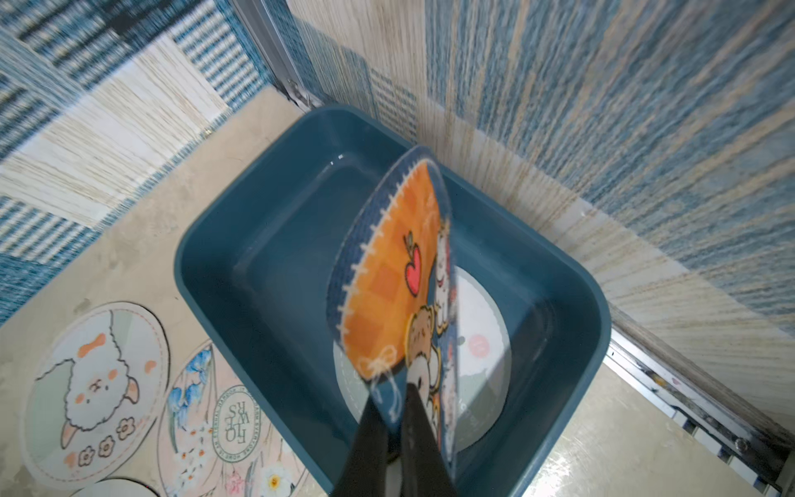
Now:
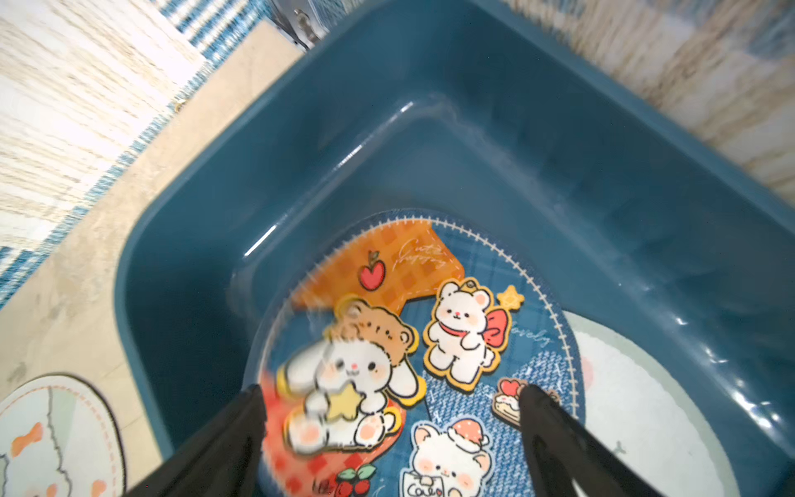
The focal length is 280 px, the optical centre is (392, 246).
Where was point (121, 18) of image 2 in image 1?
[183, 83]
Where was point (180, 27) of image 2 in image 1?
[216, 88]
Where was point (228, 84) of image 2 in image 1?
[244, 122]
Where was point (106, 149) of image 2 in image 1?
[155, 160]
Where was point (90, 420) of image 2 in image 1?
[143, 327]
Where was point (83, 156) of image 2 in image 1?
[141, 163]
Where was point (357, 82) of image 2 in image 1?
[324, 122]
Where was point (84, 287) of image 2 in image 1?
[137, 246]
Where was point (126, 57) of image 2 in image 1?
[181, 104]
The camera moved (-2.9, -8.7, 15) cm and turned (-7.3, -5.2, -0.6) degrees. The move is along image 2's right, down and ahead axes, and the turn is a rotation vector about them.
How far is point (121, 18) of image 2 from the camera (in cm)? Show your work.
In image 1: (183, 83)
Lens distortion: small, but non-square pixels can throw off triangulation
Estimated depth ≈ 22.7 cm
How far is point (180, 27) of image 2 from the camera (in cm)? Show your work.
In image 1: (216, 88)
Lens distortion: small, but non-square pixels can throw off triangulation
Estimated depth ≈ 25.5 cm
